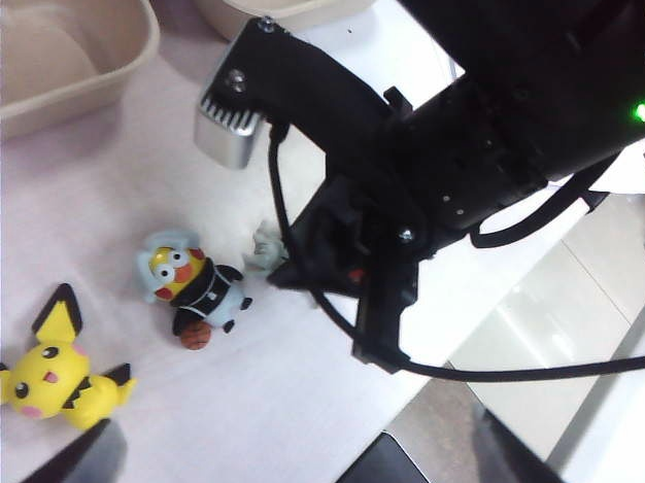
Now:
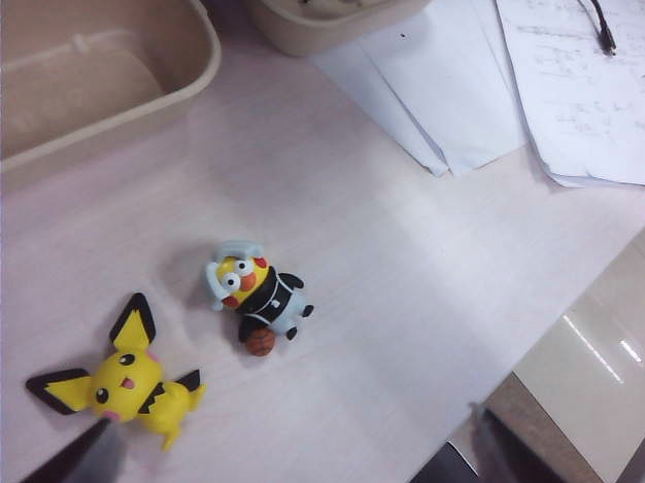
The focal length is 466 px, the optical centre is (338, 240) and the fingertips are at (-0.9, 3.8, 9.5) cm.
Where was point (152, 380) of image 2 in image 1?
[78, 374]
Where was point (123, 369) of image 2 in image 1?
[46, 362]
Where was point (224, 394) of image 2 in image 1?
[156, 388]
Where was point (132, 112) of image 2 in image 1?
[61, 92]
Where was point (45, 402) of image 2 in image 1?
out of view
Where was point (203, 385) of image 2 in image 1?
[133, 379]
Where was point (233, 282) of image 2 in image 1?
[167, 274]
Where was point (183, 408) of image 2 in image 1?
[111, 402]
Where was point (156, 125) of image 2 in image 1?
[86, 106]
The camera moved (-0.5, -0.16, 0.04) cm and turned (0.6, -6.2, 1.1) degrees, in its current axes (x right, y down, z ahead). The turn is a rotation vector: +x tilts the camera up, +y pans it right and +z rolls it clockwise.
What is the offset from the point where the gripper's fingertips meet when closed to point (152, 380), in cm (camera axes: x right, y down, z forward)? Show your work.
Same point in image 1: (78, 374)
Lens distortion: small
With the camera's turn undone = (78, 374) rotated by (-0.6, 6.2, -1.1) degrees = (142, 377)
Shift in x = 142 - 152 = -10 px
Pixels from centre = 142 - 338 = -196 px
Depth = (focal length · move right - pixels from centre · move ahead) / shift = (466 · (-0.5) - (-196) · 0.04) / (-10) = (-233 - (-7.84)) / (-10) = -225.16 / (-10) = 22.5 cm
Right of the camera = (x - centre x) · depth / focal length = (152 - 338) · 22.5 / 466 = -9.0 cm
Down from the camera = (y - centre y) · depth / focal length = (380 - 240) · 22.5 / 466 = 6.8 cm
Offset = (right, down, depth) - fingertips = (-9.0, 6.8, 22.5) - (-0.9, 3.8, 9.5) = (-8.1, 3.0, 13.0) cm
Would closing now pinch that exact spot? no
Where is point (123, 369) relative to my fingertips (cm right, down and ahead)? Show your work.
Same point in image 1: (46, 362)
Lens distortion: small
With the camera's turn undone = (46, 362) rotated by (-0.6, 6.2, -1.1) degrees = (114, 365)
Shift in x = 114 - 123 = -9 px, too small to triangulate
Depth by eye ≈ 21.1 cm
Right of the camera = (x - centre x) · depth / focal length = (123 - 338) · 21.1 / 466 = -9.7 cm
Down from the camera = (y - centre y) · depth / focal length = (369 - 240) · 21.1 / 466 = 5.8 cm
Offset = (right, down, depth) - fingertips = (-9.7, 5.8, 21.1) - (-0.9, 3.8, 9.5) = (-8.8, 2.0, 11.6) cm
Would closing now pinch that exact spot? no
